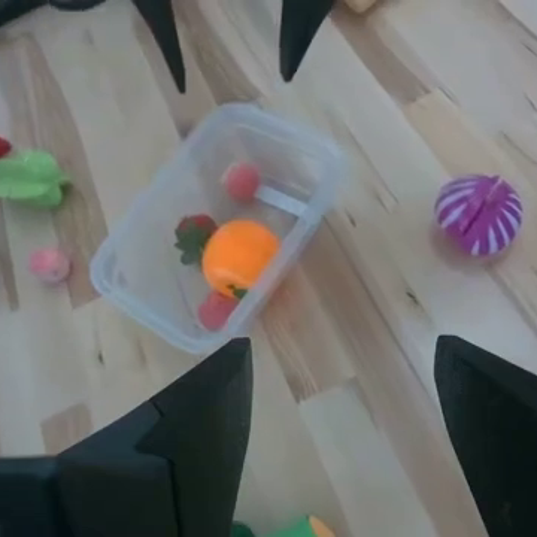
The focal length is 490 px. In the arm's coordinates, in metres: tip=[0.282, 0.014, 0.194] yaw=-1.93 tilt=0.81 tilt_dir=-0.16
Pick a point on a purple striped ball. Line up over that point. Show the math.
Purple striped ball: pixel (478, 202)
Where the gripper would land: (383, 442)
Error right in the picture: about 0.069 m
Error up in the picture: about 0.136 m
Picture right, in the arm's axes = (cos(yaw), sin(yaw)) = (cos(-1.93), sin(-1.93)) = (-0.352, -0.936)
Picture up, in the arm's axes = (-sin(yaw), cos(yaw)) = (0.936, -0.352)
Move = error right * picture right + error up * picture up = 0.069 * (-0.352, -0.936) + 0.136 * (0.936, -0.352) = (0.103, -0.112) m
Target = tip + move = (0.282, 0.014) + (0.103, -0.112) = (0.385, -0.098) m
Length of the move = sqrt(0.103^2 + (-0.112)^2) = 0.152 m
Lined up already (within 0.02 m)? 0.152 >= 0.02, so no
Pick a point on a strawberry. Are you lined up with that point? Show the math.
Strawberry: pixel (196, 228)
Where the gripper would land: (383, 442)
Error right in the picture: about -0.129 m
Error up in the picture: about 0.151 m
Picture right, in the arm's axes = (cos(yaw), sin(yaw)) = (cos(-1.93), sin(-1.93)) = (-0.352, -0.936)
Picture up, in the arm's axes = (-sin(yaw), cos(yaw)) = (0.936, -0.352)
Move = error right * picture right + error up * picture up = -0.129 * (-0.352, -0.936) + 0.151 * (0.936, -0.352) = (0.187, 0.068) m
Target = tip + move = (0.282, 0.014) + (0.187, 0.068) = (0.469, 0.082) m
Length of the move = sqrt(0.187^2 + 0.068^2) = 0.199 m
Lined up (within 0.02 m)? 0.199 >= 0.02, so no
